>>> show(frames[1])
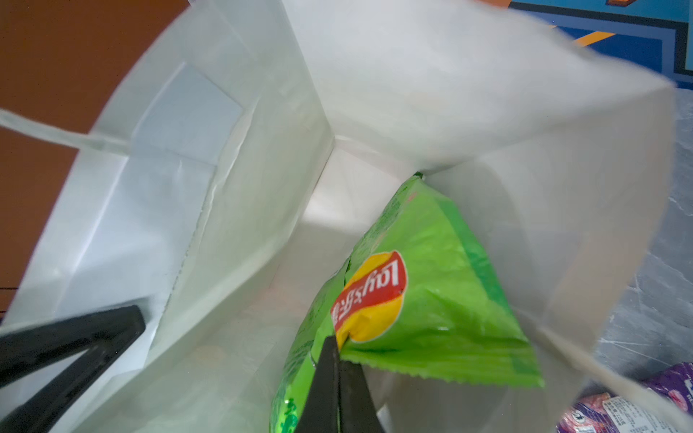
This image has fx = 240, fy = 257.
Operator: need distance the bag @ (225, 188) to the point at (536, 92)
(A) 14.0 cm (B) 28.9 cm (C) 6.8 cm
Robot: (A)
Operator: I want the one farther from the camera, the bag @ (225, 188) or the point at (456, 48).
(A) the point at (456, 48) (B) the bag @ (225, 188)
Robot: (B)
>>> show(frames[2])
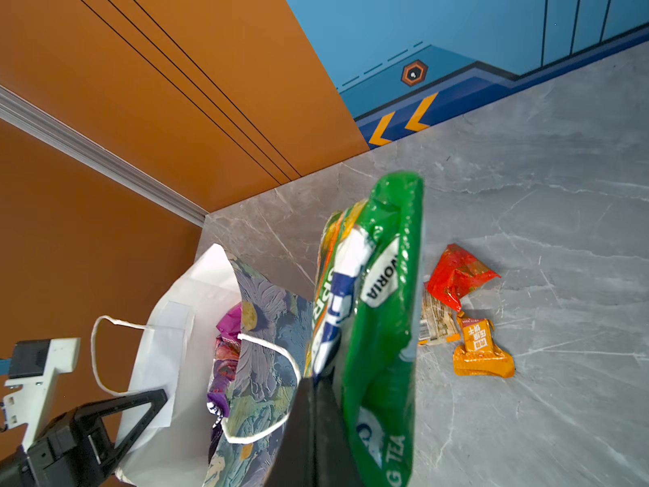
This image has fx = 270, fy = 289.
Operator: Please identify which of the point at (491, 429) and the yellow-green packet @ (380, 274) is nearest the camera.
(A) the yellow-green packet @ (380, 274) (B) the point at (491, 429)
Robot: (A)
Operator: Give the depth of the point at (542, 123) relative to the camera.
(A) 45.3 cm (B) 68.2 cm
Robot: (A)
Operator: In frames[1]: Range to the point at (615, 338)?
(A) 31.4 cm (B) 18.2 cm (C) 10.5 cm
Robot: (A)
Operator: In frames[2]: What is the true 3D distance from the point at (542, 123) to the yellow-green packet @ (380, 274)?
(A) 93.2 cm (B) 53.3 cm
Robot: (B)
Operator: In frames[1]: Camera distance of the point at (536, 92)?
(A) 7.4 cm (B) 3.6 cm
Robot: (A)
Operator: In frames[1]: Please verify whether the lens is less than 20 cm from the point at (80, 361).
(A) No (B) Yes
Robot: (B)
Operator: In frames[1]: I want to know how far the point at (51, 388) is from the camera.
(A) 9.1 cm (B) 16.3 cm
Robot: (A)
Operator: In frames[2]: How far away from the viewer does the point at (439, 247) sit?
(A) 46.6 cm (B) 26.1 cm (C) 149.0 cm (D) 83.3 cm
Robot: (A)
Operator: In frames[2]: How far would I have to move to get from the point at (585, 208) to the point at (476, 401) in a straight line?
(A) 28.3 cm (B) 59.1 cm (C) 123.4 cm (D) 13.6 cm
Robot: (A)
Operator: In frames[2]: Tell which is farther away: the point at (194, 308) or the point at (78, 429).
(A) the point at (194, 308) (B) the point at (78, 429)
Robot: (A)
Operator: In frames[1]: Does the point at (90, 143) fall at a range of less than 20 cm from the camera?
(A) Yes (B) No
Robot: (A)
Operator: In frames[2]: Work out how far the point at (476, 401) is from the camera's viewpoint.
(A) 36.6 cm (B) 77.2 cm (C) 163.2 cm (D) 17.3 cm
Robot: (A)
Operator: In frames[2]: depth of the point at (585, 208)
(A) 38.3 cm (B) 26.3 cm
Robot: (A)
